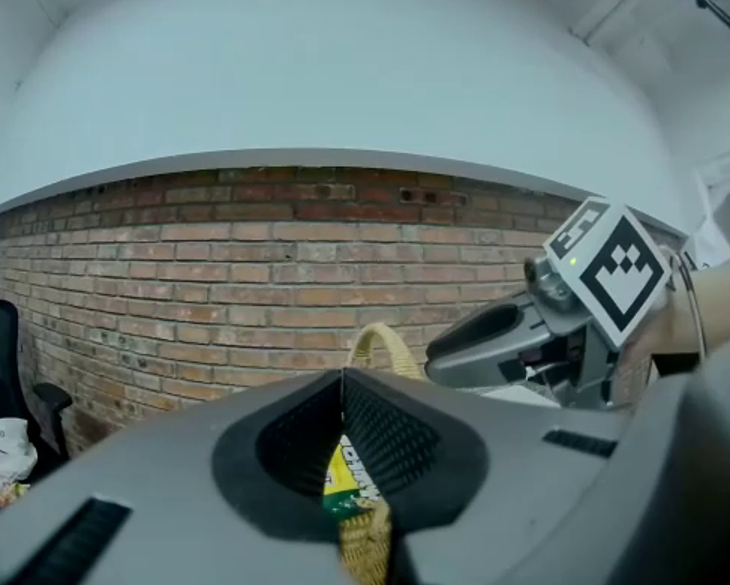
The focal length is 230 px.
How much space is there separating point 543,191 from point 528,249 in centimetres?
22.5

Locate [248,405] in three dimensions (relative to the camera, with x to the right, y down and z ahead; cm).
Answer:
(-3.9, 4.1, 7.0)

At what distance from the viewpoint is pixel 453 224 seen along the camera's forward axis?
66.5cm

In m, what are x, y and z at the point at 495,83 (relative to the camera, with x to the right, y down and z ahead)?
(0.463, -0.670, 0.519)

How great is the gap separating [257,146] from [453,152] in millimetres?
488

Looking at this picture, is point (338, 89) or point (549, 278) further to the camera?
point (338, 89)

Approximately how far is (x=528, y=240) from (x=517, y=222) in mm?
78

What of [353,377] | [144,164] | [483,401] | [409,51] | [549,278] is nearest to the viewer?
[483,401]

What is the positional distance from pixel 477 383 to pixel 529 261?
0.106 metres

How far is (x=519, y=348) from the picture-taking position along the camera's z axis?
14.7 centimetres

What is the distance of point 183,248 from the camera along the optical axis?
52.4 centimetres

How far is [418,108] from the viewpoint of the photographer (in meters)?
0.477

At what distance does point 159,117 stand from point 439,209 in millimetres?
865

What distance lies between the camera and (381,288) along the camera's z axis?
2.077 feet

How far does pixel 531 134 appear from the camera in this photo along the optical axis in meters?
0.551

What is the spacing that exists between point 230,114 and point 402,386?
0.655 meters

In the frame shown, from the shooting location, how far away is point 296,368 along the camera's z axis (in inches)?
23.70

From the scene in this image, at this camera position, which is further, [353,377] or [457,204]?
[457,204]

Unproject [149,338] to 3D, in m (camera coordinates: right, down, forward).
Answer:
(-0.643, 0.165, 0.516)

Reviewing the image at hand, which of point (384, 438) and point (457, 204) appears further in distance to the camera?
point (457, 204)

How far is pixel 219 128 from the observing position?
392mm

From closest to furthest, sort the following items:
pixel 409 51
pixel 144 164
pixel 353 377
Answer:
pixel 353 377 → pixel 144 164 → pixel 409 51

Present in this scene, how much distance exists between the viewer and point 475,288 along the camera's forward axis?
2.260ft
